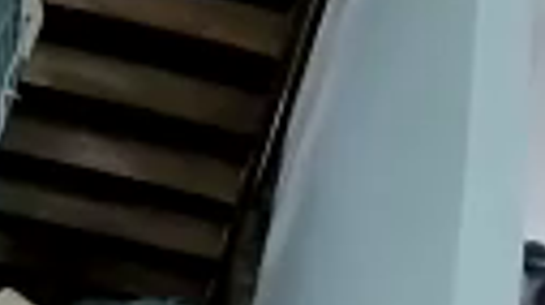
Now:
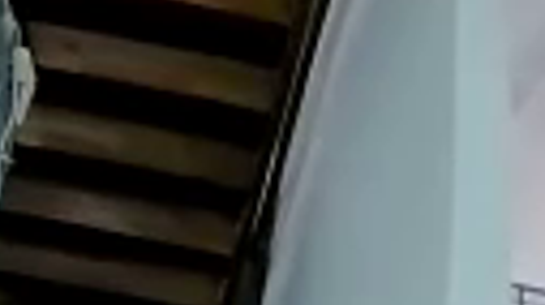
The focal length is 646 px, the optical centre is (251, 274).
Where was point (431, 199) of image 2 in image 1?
[444, 145]
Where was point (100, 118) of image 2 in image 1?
[108, 58]
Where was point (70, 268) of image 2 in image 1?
[72, 210]
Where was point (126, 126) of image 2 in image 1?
[134, 68]
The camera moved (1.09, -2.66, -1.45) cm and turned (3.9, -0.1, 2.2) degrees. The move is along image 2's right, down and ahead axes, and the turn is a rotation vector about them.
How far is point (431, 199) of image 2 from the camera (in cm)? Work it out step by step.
In image 1: (444, 145)
Lens distortion: too large to triangulate
Estimated depth ≈ 95.7 cm
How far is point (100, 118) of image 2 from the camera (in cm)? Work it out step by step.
In image 1: (108, 58)
Lens distortion: too large to triangulate
Estimated depth ≈ 206.6 cm
